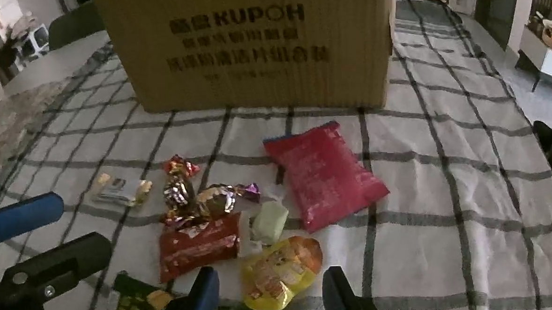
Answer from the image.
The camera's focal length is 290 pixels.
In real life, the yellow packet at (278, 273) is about 4.4 centimeters long.
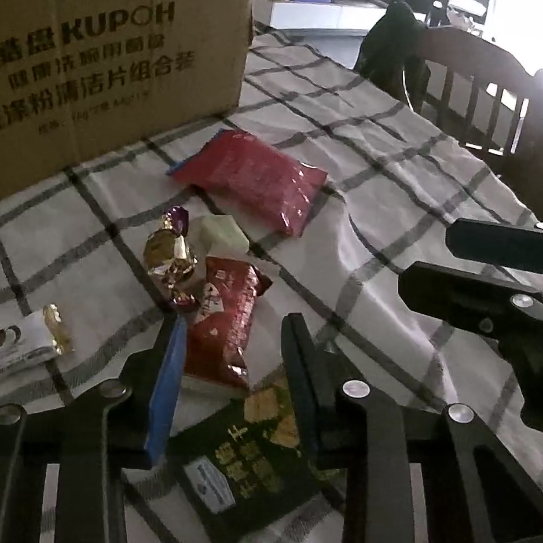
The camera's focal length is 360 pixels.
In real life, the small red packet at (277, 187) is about 7.1 centimeters long.
